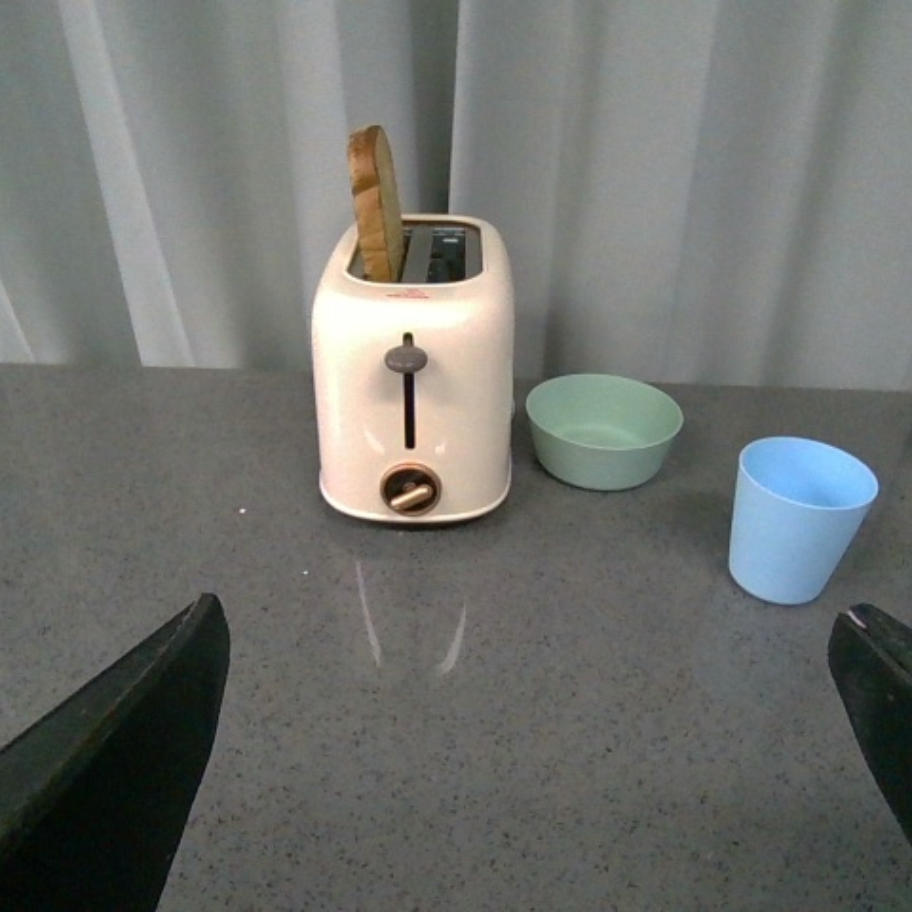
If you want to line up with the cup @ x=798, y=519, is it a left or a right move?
right
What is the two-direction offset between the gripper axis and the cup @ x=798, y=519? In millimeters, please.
right 185, then down 169
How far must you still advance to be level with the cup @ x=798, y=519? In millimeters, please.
276
